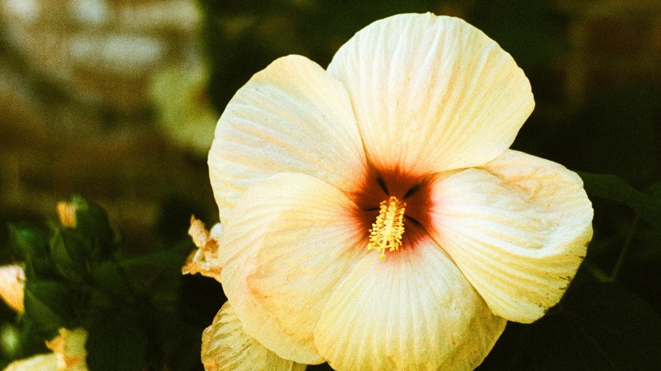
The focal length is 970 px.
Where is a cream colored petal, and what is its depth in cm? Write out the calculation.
Location: (432, 94)
Opposite edges: (331, 61), (522, 121)
Size in the image = sqrt((522 - 331)**2 + (121 - 61)**2) = 200 px
Real size ~ 8.0 cm
Depth = focal length * real size / size in the image = 970 * 8.0 / 200 = 38.8 cm
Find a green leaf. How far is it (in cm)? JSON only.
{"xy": [602, 348], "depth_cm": 41.2}
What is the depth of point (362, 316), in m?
0.382
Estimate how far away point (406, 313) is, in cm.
38.0
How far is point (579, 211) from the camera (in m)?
0.372
